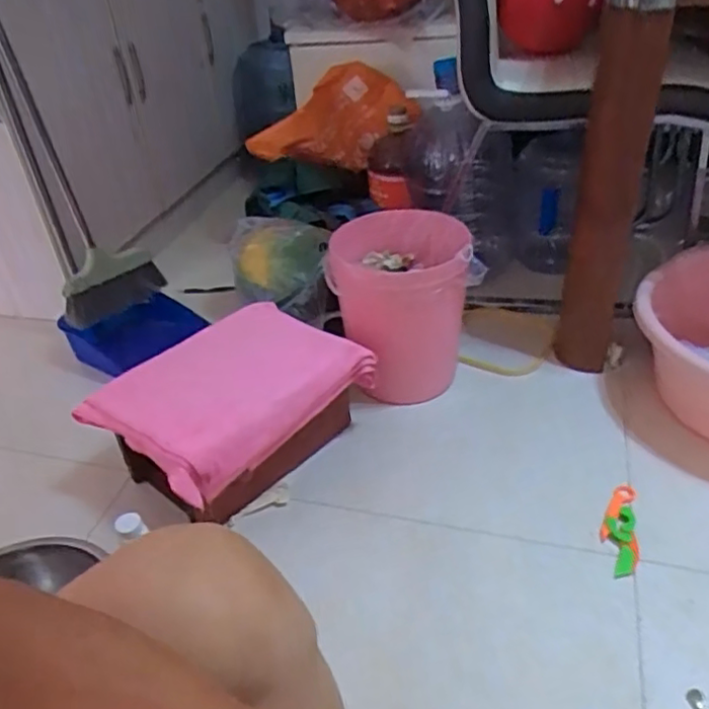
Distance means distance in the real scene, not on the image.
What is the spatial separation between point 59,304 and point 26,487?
17.51 inches

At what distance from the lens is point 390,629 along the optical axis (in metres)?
0.914

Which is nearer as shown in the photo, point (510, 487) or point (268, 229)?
point (510, 487)

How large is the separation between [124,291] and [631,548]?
3.589 ft

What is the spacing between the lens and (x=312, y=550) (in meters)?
1.025

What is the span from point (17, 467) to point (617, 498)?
1054 mm

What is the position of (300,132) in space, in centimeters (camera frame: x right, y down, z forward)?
(-12.2, -49.9, 146.0)

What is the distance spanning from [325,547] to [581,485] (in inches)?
16.81

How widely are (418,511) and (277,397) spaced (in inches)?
11.79

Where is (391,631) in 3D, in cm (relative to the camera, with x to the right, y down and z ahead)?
(5.2, 38.9, 91.2)

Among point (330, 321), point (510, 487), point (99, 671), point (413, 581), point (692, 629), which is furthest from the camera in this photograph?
point (330, 321)

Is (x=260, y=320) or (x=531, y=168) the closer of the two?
(x=260, y=320)

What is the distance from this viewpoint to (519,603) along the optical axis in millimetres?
919

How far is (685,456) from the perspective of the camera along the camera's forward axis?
107.9 cm

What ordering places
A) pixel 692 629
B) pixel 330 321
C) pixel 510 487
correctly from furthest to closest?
pixel 330 321
pixel 510 487
pixel 692 629

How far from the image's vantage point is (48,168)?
1.257 meters

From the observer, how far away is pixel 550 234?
4.721ft

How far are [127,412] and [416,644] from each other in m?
0.552

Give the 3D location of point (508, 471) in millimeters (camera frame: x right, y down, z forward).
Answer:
(265, 201, 1114)

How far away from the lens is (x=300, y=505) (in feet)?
3.576

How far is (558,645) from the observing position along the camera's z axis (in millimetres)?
858

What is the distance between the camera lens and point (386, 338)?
1.204m

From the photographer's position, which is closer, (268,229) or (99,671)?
(99,671)
